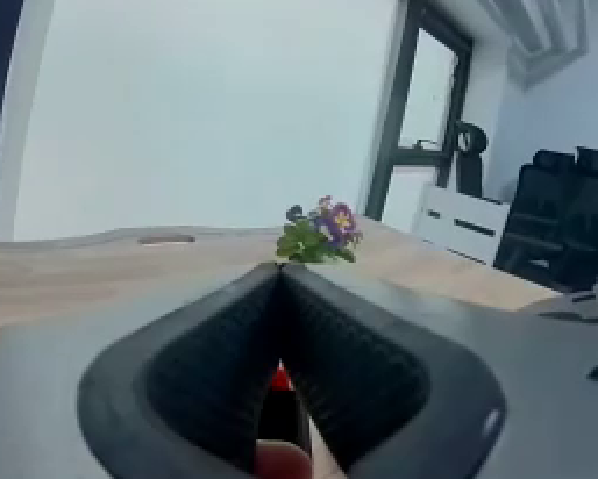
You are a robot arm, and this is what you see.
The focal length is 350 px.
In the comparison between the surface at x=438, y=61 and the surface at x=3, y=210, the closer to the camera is the surface at x=3, y=210.
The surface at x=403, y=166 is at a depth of 6.5 ft.
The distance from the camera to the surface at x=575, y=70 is 7.7 ft.
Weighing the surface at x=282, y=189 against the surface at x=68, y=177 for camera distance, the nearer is the surface at x=68, y=177.
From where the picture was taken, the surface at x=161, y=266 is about 2.0 ft away.
